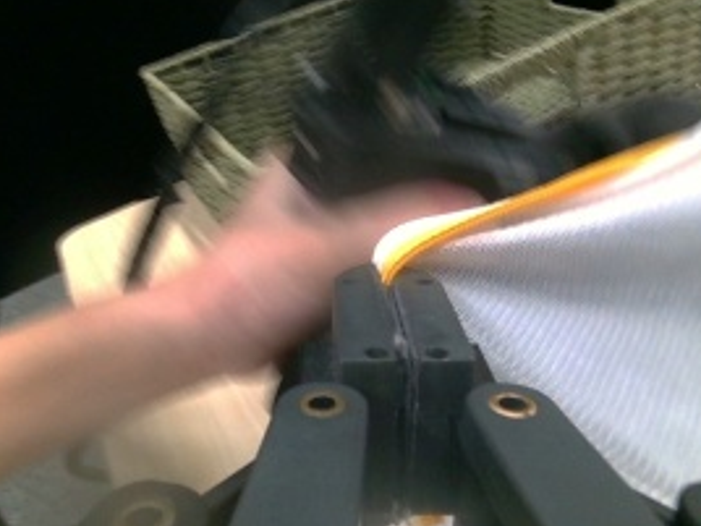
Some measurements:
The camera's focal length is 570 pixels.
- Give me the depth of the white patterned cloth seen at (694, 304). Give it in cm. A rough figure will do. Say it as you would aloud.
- Fourteen centimetres
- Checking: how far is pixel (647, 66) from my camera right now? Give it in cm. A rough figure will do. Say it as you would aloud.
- Forty-one centimetres
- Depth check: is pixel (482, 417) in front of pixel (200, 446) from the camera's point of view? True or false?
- True
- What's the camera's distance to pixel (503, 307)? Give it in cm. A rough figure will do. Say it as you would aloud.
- Fourteen centimetres
